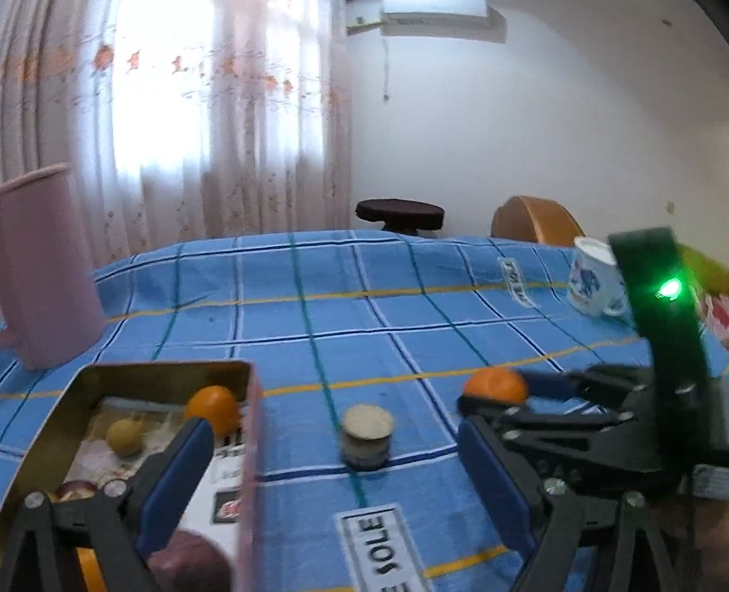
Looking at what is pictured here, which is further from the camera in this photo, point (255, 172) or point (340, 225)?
point (340, 225)

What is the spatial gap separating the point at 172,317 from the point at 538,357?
40.7 centimetres

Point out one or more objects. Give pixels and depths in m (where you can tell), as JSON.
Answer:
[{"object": "pink jug", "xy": [25, 276]}, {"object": "white cup", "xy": [596, 281], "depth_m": 0.386}, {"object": "stool", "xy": [400, 215], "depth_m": 2.008}, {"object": "small yellow fruit", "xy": [123, 435], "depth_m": 0.155}, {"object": "beige lid", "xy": [368, 435], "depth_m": 0.174}, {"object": "purple fruit", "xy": [195, 563], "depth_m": 0.079}]

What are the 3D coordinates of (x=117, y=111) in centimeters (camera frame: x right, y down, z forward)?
(-74.9, -62.0, 67.8)

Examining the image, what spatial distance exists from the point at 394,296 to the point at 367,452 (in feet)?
0.811

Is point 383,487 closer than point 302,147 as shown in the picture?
Yes

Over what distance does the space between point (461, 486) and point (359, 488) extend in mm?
64

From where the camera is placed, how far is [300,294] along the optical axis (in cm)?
38.5

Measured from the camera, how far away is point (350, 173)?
95.31 inches

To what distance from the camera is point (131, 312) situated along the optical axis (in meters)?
0.334

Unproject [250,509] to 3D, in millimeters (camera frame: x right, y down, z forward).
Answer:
(-49, 94, 114)

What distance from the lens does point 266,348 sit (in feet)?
0.959

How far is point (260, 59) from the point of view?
1223 millimetres

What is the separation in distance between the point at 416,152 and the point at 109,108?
6.967 ft

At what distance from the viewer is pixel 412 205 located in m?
2.206

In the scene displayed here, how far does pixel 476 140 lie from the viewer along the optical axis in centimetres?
217.3

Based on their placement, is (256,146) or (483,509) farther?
(256,146)

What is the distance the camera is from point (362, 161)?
243.9 centimetres
